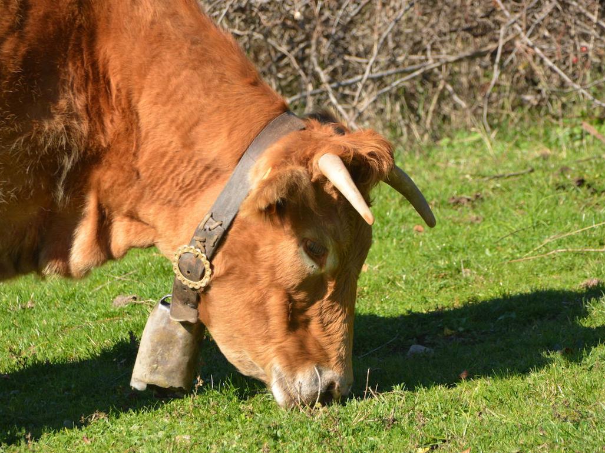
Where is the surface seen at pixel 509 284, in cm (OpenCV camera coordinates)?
(175, 49, 1329)

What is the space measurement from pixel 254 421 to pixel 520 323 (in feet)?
11.9

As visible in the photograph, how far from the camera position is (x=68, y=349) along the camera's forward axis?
37.2ft

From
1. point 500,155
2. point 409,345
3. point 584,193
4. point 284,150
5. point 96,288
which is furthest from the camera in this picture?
point 500,155

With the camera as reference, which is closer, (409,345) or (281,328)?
(281,328)

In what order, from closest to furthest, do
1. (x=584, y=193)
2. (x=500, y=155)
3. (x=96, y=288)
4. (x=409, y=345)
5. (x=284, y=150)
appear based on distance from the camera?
(x=284, y=150) → (x=409, y=345) → (x=96, y=288) → (x=584, y=193) → (x=500, y=155)

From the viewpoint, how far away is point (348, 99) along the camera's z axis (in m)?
22.1

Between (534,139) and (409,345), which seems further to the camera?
(534,139)

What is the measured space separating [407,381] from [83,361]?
2456 millimetres

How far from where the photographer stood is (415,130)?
2166 cm

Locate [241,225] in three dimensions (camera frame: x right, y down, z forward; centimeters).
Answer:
(-32, -1, 817)

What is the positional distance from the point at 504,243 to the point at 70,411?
6747mm

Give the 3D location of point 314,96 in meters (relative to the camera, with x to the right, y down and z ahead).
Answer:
(0.17, -1.82, 22.02)

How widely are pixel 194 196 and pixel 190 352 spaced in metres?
1.25

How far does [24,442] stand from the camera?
8.28 metres

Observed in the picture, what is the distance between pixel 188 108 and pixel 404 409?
2.06m

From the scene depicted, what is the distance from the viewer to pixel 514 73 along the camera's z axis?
72.4 ft

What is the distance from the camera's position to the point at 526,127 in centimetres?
2140

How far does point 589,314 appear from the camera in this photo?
11.4 meters

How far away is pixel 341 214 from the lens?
27.2ft

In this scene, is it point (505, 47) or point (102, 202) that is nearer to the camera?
point (102, 202)

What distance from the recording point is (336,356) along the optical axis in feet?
28.8

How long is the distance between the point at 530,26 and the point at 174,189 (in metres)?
13.3
